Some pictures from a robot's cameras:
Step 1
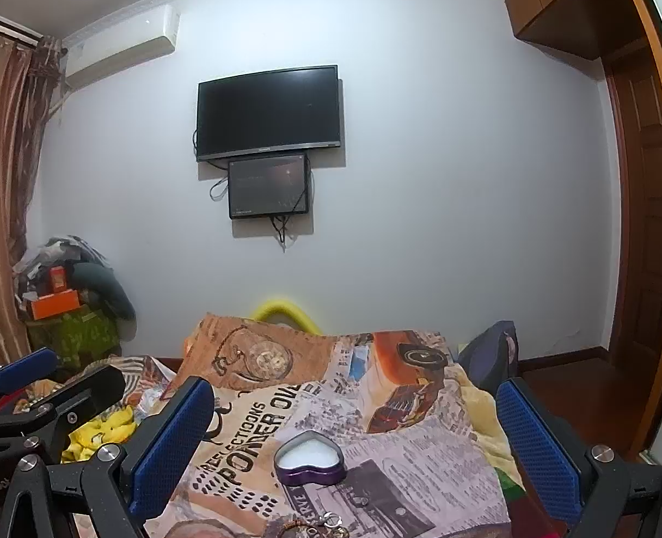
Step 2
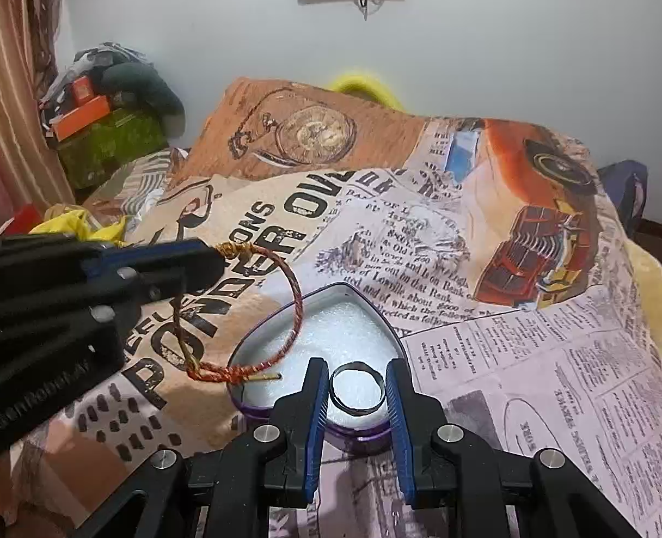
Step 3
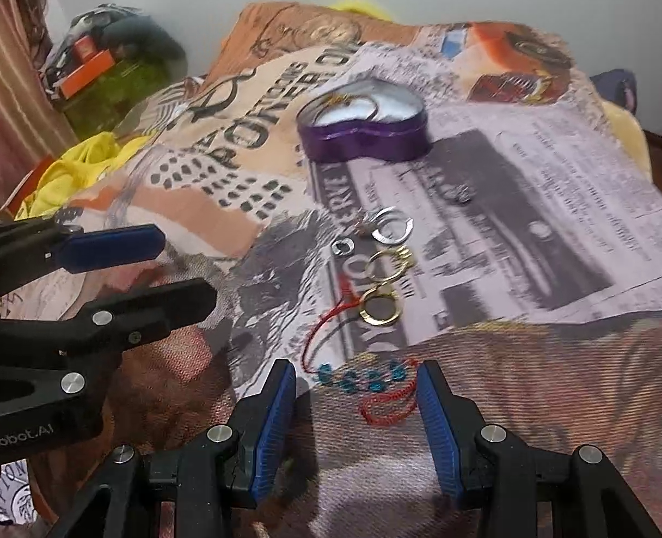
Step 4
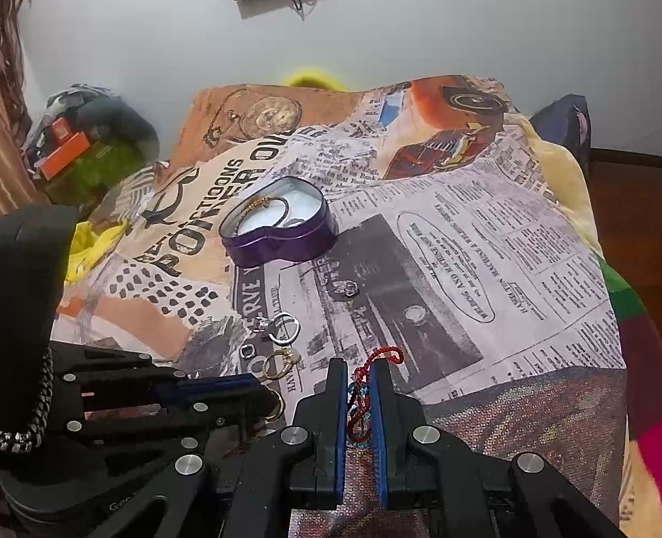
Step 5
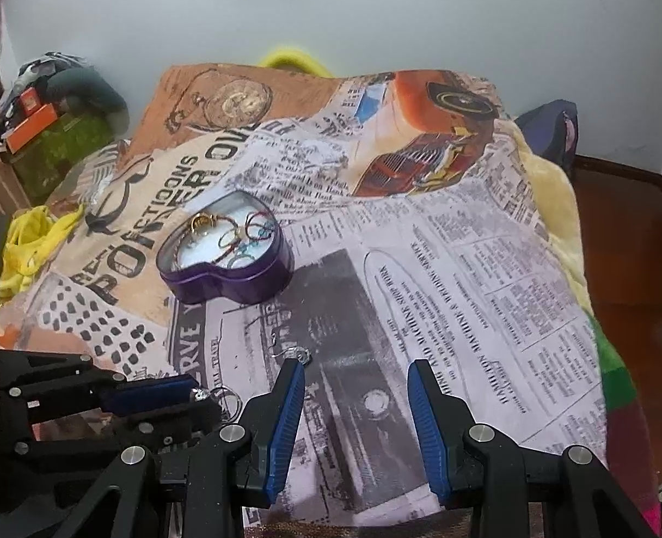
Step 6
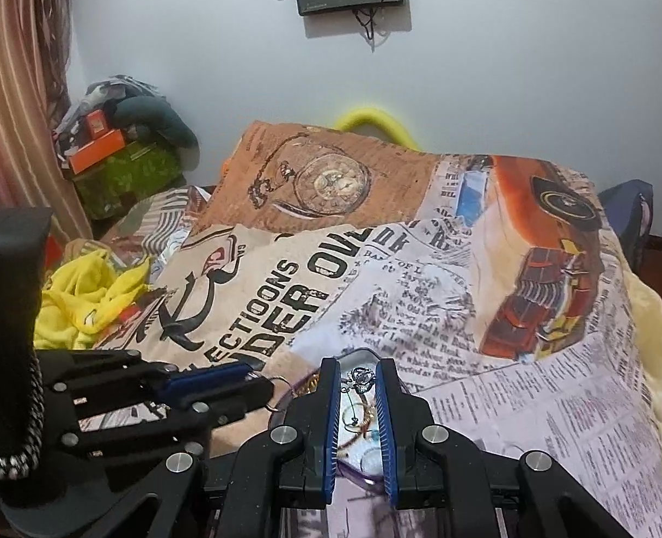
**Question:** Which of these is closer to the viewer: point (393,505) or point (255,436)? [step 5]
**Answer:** point (255,436)

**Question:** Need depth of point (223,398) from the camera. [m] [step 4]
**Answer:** 0.15

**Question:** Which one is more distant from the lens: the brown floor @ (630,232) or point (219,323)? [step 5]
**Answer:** brown floor @ (630,232)

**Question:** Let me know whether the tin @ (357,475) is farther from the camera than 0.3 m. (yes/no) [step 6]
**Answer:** no

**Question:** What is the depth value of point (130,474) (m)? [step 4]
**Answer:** 0.08

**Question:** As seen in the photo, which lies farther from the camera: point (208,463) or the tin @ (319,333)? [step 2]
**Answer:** tin @ (319,333)

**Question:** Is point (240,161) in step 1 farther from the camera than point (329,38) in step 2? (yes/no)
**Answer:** yes

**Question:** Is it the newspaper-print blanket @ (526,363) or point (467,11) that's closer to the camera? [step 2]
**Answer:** newspaper-print blanket @ (526,363)

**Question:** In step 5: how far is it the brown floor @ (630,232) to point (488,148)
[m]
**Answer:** 1.29

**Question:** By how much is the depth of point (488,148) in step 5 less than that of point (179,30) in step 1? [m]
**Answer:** 1.10

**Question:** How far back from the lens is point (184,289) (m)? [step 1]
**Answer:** 1.70

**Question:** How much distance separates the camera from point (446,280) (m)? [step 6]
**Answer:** 0.32

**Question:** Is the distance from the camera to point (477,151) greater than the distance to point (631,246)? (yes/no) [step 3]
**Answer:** yes

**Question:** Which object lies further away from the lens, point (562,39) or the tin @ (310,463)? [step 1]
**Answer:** point (562,39)

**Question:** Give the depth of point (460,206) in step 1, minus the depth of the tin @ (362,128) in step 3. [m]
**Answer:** 1.37

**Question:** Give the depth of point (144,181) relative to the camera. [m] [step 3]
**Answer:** 0.23

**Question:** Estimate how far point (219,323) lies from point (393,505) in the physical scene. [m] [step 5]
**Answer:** 0.16

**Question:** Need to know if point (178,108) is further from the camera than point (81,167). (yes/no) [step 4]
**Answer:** yes

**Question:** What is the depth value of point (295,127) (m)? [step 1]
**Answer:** 1.49

